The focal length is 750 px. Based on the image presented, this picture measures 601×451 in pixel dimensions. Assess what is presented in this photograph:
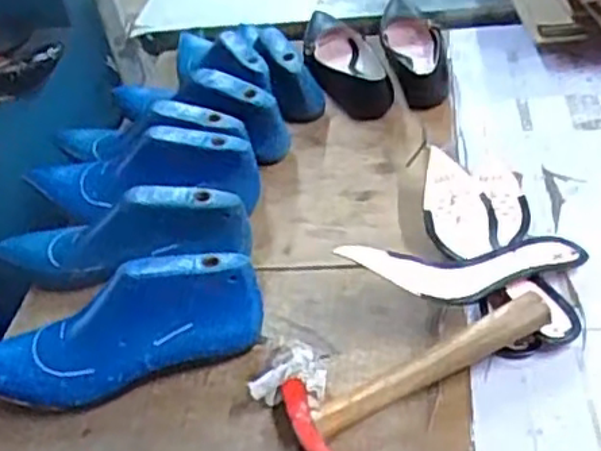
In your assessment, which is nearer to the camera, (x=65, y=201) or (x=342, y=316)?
(x=342, y=316)

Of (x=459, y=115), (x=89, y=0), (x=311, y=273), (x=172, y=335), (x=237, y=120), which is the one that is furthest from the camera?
(x=89, y=0)

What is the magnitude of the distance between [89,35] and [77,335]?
65.6 centimetres

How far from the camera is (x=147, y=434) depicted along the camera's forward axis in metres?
0.619

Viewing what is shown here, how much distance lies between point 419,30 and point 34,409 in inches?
27.11

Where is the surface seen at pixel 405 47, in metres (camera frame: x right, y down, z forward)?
(0.149, -0.252, 1.045)

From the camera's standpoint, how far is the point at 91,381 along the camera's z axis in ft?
2.135

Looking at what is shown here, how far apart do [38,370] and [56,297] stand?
0.140m

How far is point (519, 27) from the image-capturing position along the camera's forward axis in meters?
1.066

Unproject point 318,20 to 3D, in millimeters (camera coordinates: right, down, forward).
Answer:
(25, -294, 1066)

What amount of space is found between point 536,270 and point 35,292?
1.607ft

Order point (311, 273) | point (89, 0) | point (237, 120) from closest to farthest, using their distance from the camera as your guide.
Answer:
point (311, 273)
point (237, 120)
point (89, 0)

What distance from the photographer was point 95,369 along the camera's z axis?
65.0 cm

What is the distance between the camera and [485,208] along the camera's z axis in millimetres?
746

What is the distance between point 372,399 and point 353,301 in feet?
0.423

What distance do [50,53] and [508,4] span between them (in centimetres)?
65.8

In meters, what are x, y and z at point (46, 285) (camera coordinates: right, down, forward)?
(-0.252, 0.059, 0.774)

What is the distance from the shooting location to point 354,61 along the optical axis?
1006 millimetres

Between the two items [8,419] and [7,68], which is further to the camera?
[7,68]

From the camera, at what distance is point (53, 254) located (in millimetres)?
762

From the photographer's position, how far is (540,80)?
3.099 ft

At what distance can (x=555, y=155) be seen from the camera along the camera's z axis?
833 mm

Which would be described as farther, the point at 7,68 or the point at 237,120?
the point at 7,68
